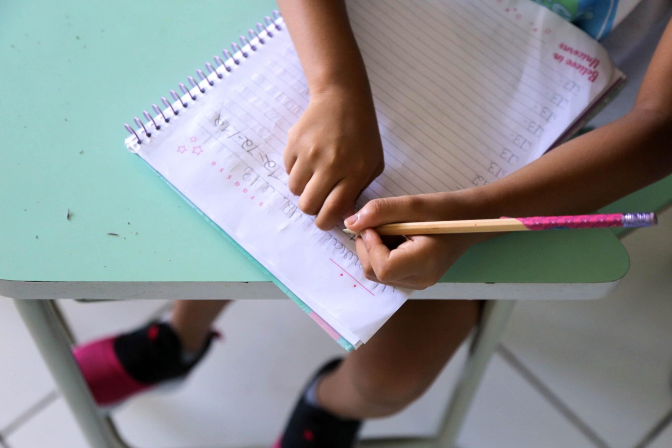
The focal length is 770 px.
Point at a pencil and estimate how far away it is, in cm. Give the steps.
Pixel: (515, 224)
Opposite edges: (343, 229), (655, 218)
Apparent size = √((655 − 343)² + (229 − 218)²) = 312 px
Actual size ≈ 18.9 cm
Depth = focal length × actual size / apparent size = 770 × 18.9 / 312 = 46.6 cm
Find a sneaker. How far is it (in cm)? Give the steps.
Pixel: (134, 362)
Opposite edges: (83, 375), (218, 336)
Apparent size = √((218 − 83)² + (375 − 336)²) = 141 px
Actual size ≈ 16.2 cm
Depth = focal length × actual size / apparent size = 770 × 16.2 / 141 = 88.5 cm
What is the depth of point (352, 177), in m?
0.55
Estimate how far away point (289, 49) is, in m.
0.61
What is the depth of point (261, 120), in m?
0.58
